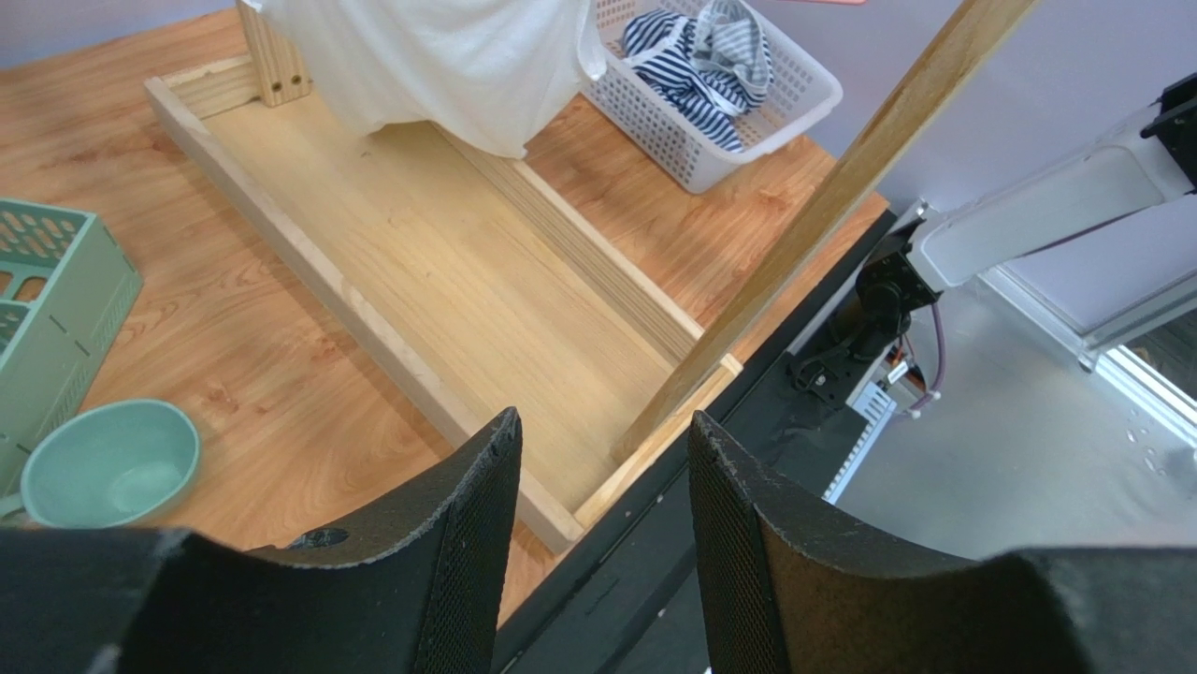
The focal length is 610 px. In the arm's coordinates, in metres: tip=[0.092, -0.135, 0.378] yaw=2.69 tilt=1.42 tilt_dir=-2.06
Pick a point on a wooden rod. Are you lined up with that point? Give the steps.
Wooden rod: at (829, 209)
Going straight down, the gripper lands at: (483, 609)
Gap right in the image ≈ 0.106 m
Gap up in the image ≈ 0.125 m
Image right, in the arm's axes = (cos(yaw), sin(yaw)) = (cos(2.69), sin(2.69)) = (-0.900, 0.436)
Image up, in the arm's axes = (-sin(yaw), cos(yaw)) = (-0.436, -0.900)
Move = gap right × image right + gap up × image up = 0.106 × (-0.900, 0.436) + 0.125 × (-0.436, -0.900) = (-0.150, -0.066) m
Target = tip + move = (0.092, -0.135) + (-0.150, -0.066) = (-0.058, -0.201) m
Distance to move = √((-0.150)² + (-0.066)²) = 0.164 m
Lined up (within 0.02 m)? 0.164 ≥ 0.02, so no
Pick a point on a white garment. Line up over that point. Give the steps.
White garment: at (471, 64)
Going straight down, the gripper lands at: (483, 609)
Gap right in the image ≈ -0.068 m
Gap up in the image ≈ 0.360 m
Image right, in the arm's axes = (cos(yaw), sin(yaw)) = (cos(2.69), sin(2.69)) = (-0.900, 0.436)
Image up, in the arm's axes = (-sin(yaw), cos(yaw)) = (-0.436, -0.900)
Move = gap right × image right + gap up × image up = -0.068 × (-0.900, 0.436) + 0.360 × (-0.436, -0.900) = (-0.096, -0.354) m
Target = tip + move = (0.092, -0.135) + (-0.096, -0.354) = (-0.004, -0.489) m
Distance to move = √((-0.096)² + (-0.354)²) = 0.367 m
Lined up before moving (within 0.02 m)? 0.367 ≥ 0.02, so no
